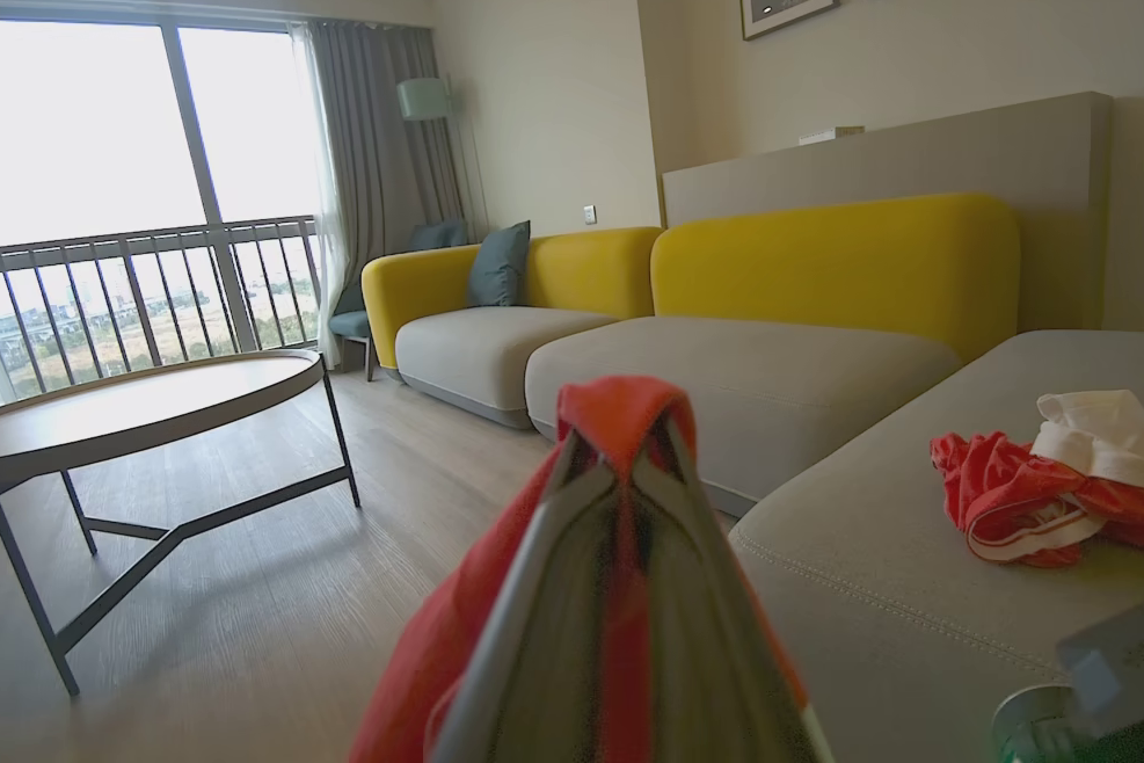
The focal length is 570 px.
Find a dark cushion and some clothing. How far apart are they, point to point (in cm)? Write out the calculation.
Dark cushion: pixel (498, 271), depth ~ 260.9 cm
Clothing: pixel (1086, 482), depth ~ 46.5 cm
Offset across the image ~ 109.7 cm
Depth offset = 260.9 - 46.5 = 214.4 cm
Distance = sqrt(offset across the image**2 + depth offset**2) = sqrt(109.7**2 + 214.4**2) = 240.8 cm
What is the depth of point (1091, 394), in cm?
50.0
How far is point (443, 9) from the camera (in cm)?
326.1
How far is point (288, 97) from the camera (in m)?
3.092
